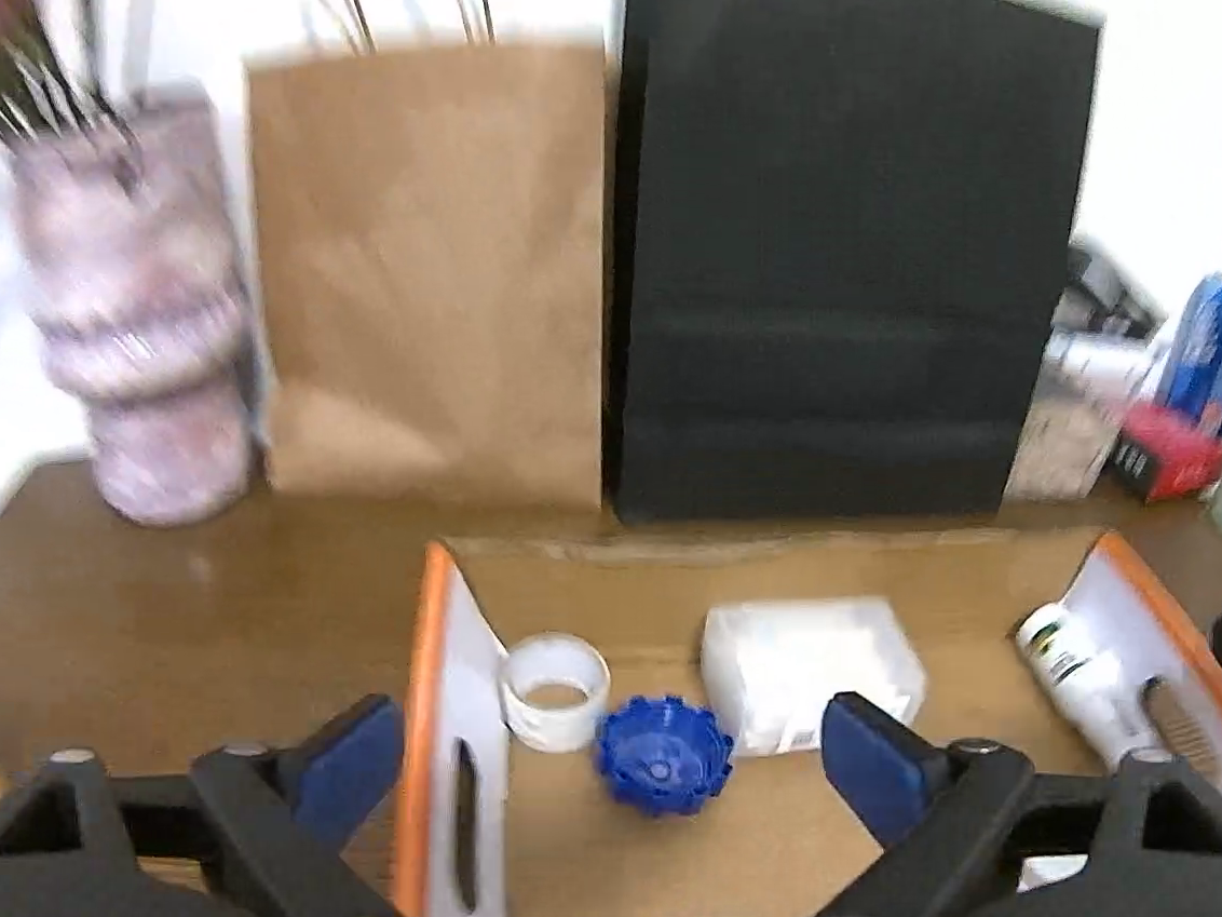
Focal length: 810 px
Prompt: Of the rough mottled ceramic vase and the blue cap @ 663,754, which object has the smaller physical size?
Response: blue cap

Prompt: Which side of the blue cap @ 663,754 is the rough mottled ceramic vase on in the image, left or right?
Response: left

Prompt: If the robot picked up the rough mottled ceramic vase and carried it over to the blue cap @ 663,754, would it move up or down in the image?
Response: down

